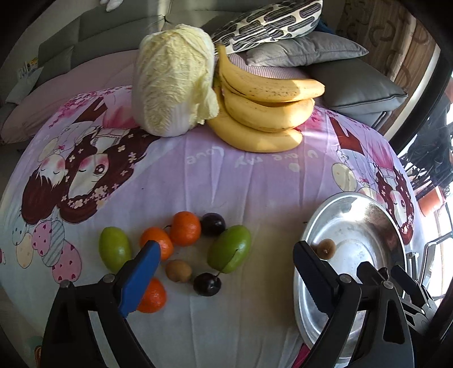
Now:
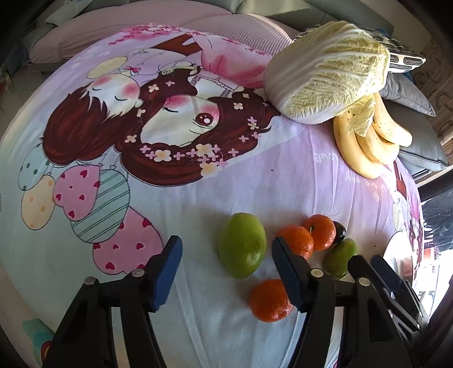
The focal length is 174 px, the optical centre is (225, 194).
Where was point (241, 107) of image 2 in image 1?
[123, 148]
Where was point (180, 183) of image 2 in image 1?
[86, 218]
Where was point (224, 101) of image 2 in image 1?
[112, 149]
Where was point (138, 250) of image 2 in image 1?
[70, 265]
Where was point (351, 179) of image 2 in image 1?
[246, 162]
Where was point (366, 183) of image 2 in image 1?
[276, 158]
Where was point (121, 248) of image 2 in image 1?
[63, 265]
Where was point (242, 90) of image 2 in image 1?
[128, 133]
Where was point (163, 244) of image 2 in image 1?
[80, 258]
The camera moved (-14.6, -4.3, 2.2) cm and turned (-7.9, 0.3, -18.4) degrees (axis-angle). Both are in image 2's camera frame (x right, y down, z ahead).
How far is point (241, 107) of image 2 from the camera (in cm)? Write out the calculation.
In image 1: (123, 148)
Lens distortion: too large to triangulate
Depth by eye ≈ 19.8 cm
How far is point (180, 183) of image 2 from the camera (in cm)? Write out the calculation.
In image 1: (86, 218)
Lens distortion: too large to triangulate
Depth by eye ≈ 15.4 cm
